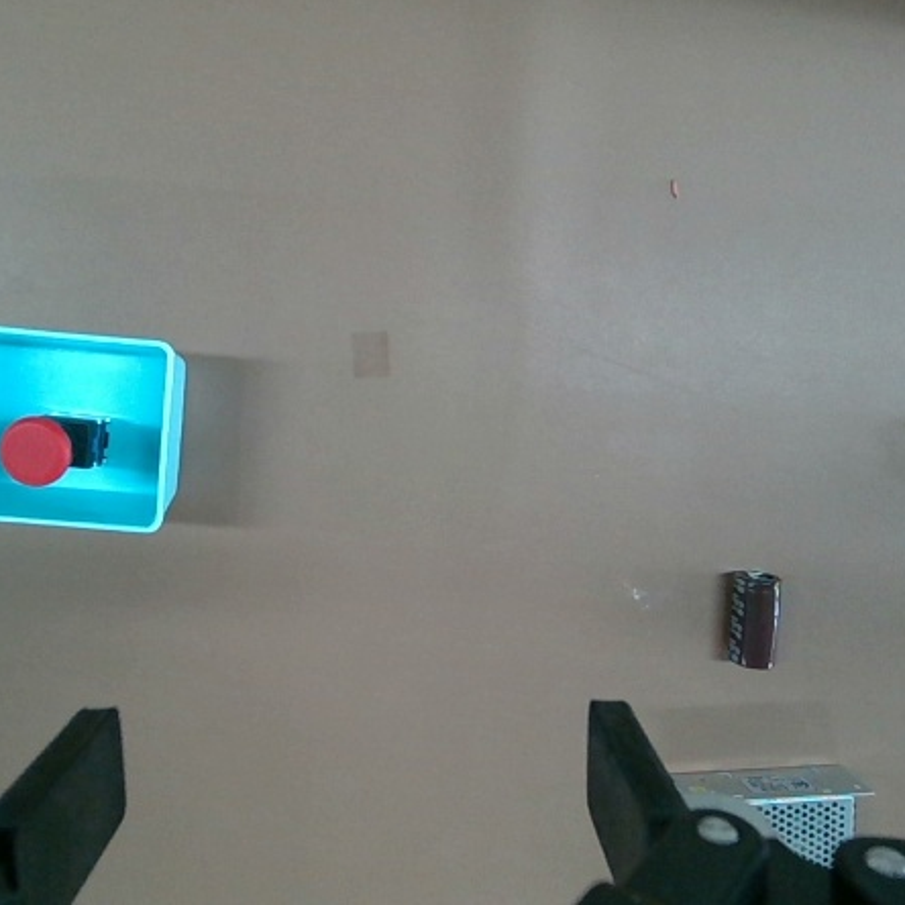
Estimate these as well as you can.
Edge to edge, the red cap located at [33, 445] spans 38 millimeters.
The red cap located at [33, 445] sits 428 millimeters from the camera.
